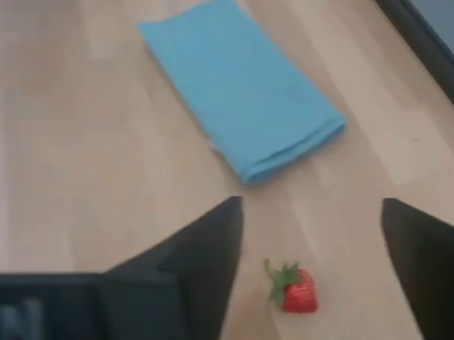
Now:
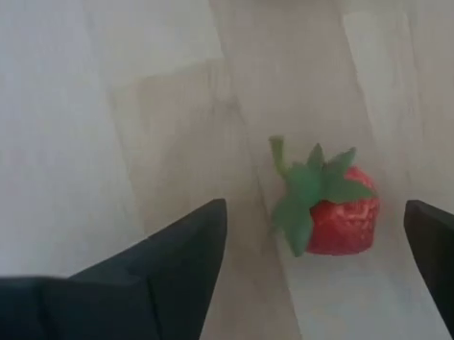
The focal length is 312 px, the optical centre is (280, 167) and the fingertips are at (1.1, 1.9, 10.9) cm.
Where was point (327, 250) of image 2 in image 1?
[293, 308]
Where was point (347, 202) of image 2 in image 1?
[297, 284]
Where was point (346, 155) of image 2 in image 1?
[295, 264]
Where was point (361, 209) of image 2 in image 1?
[303, 285]
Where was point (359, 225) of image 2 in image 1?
[303, 292]
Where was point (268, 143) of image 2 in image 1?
[262, 263]
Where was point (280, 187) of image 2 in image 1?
[271, 284]
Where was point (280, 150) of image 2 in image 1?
[268, 265]
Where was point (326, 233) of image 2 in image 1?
[290, 298]
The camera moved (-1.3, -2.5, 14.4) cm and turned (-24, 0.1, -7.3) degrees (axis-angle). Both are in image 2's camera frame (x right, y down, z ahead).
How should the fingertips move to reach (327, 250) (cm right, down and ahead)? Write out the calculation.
Same point in image 1: (293, 308)
Lens distortion: small
Corrected for the turn = (293, 308) rotated by (24, -0.1, 7.3) degrees = (283, 169)
Disparity in y = 169 - 250 = -81 px
Pixels from centre = 169 - 167 = 2 px
Depth = (focal length * move down - pixels from centre * move ahead) / disparity = (312 * (-2.5) - 2 * 14.4) / (-81) = (-780 - 28.8) / (-81) = -808.8 / (-81) = 10.0 cm
Right of the camera = (x - centre x) * depth / focal length = (327 - 280) * 10.0 / 312 = 1.5 cm
Down from the camera = (y - centre y) * depth / focal length = (250 - 167) * 10.0 / 312 = 2.7 cm
From the fingertips = (right, down, depth) - fingertips = (1.5, 2.7, 10.0) - (1.1, 1.9, 10.9) = (0.4, 0.8, -0.9) cm
Between the fingers? yes
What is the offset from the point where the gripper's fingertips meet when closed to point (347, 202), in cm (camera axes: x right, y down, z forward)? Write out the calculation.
Same point in image 1: (297, 284)
Lens distortion: small
Corrected for the turn = (297, 284) rotated by (24, -0.1, 7.3) degrees = (289, 150)
Disparity in x = 289 - 347 = -58 px
Pixels from centre = 289 - 280 = 9 px
Depth = (focal length * move right - pixels from centre * move ahead) / disparity = (312 * (-1.3) - 9 * 14.4) / (-58) = (-405.6 - 129.6) / (-58) = -535.2 / (-58) = 9.2 cm
Right of the camera = (x - centre x) * depth / focal length = (347 - 280) * 9.2 / 312 = 2.0 cm
Down from the camera = (y - centre y) * depth / focal length = (202 - 167) * 9.2 / 312 = 1.0 cm
From the fingertips = (right, down, depth) - fingertips = (2.0, 1.0, 9.2) - (1.1, 1.9, 10.9) = (0.9, -0.9, -1.7) cm
Between the fingers? maybe
